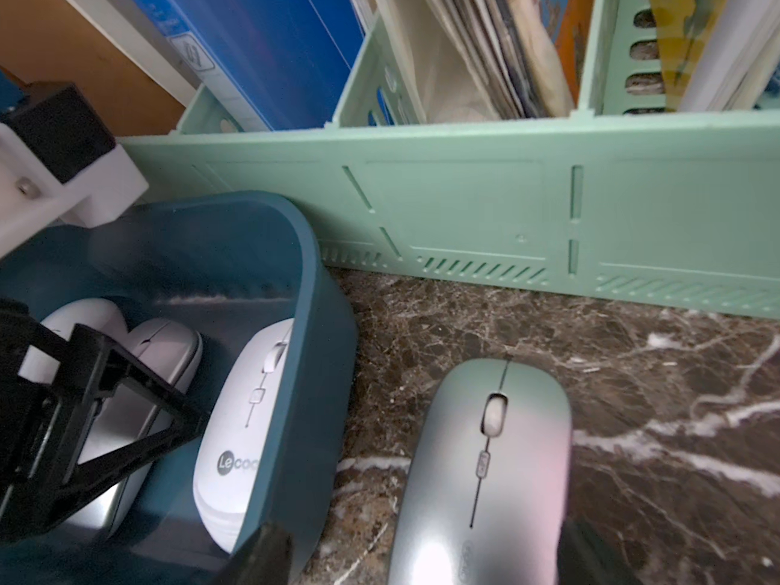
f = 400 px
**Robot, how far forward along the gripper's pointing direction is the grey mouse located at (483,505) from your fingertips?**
That'd be 3.5 centimetres.

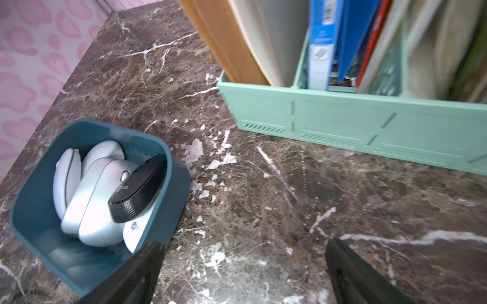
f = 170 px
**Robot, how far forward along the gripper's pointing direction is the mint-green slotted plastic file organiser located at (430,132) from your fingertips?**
That'd be 7.3 centimetres.

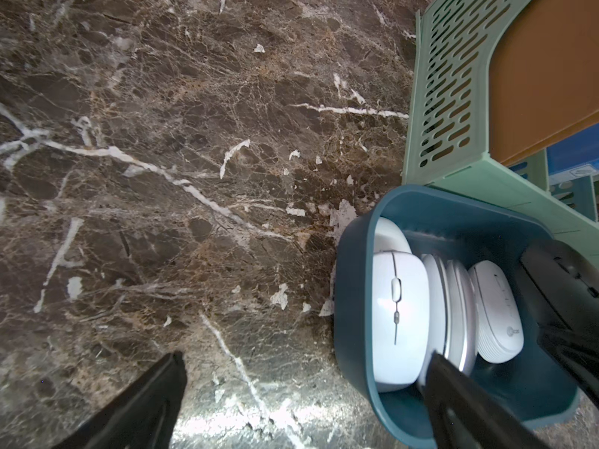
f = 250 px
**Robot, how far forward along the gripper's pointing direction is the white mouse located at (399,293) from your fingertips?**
That'd be 7.7 centimetres.

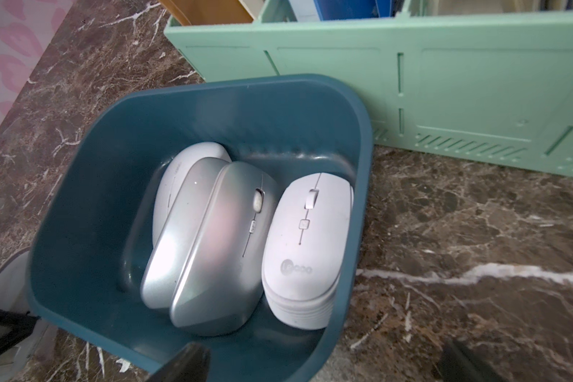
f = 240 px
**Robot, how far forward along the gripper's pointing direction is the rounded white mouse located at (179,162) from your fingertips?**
That'd be 14.6 centimetres.

